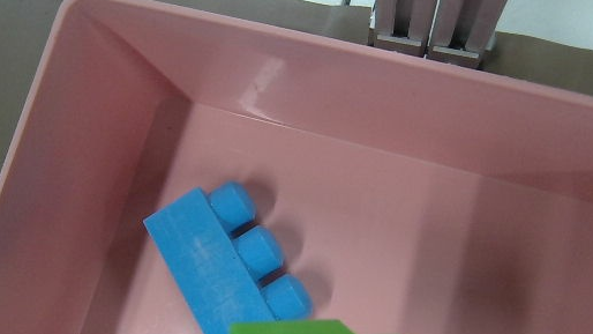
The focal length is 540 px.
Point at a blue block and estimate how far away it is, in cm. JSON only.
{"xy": [218, 266], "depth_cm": 28.7}
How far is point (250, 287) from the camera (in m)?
0.283
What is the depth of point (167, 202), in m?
0.335
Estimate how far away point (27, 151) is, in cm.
25.2
